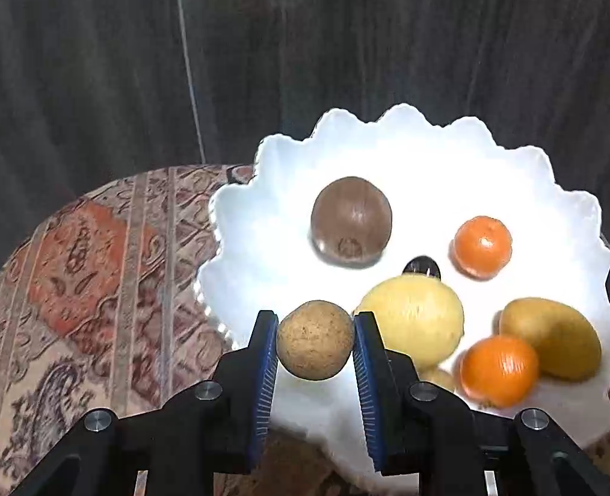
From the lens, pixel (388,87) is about 48.0 cm away.
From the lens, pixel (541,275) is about 24.3 cm away.
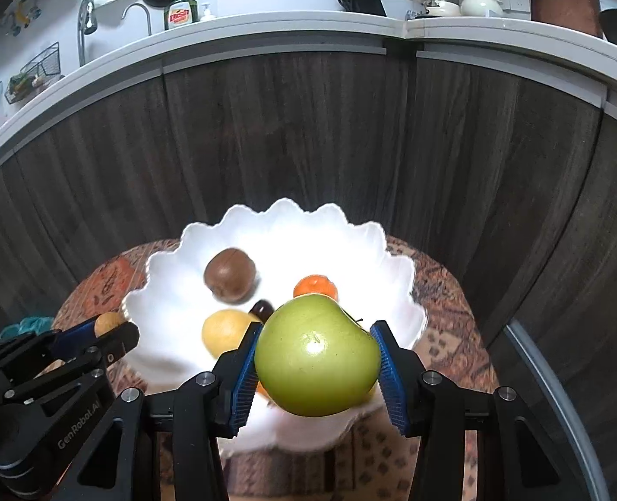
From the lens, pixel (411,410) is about 6.2 cm away.
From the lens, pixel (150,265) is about 26.0 cm away.
